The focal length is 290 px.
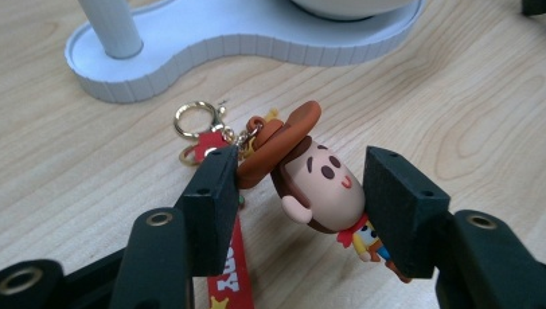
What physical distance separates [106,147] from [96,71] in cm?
4.1

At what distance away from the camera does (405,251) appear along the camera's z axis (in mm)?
75

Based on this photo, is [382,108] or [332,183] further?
[382,108]

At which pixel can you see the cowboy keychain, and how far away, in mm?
(318,183), 89 mm

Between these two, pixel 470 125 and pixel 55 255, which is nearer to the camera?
pixel 55 255

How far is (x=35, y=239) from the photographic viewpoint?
0.12 meters

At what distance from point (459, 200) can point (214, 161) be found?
5.09 inches

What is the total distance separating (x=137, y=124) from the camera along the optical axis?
0.15m

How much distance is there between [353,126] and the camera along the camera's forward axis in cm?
16.5

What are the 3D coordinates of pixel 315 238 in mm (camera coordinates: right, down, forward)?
(19, 38, 133)

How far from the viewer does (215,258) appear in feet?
0.25

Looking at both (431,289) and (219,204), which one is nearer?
(219,204)

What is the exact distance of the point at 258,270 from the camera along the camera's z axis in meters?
0.12

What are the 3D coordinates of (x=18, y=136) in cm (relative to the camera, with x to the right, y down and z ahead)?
(-12.7, -0.9, 14.5)

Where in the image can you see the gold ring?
[192,118]

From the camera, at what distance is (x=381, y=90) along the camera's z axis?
0.18 meters

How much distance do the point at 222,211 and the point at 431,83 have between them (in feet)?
0.56

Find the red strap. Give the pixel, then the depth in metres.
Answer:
(231, 273), 0.118 metres

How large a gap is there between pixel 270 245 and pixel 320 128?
0.229 feet

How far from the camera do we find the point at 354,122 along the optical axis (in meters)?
0.17
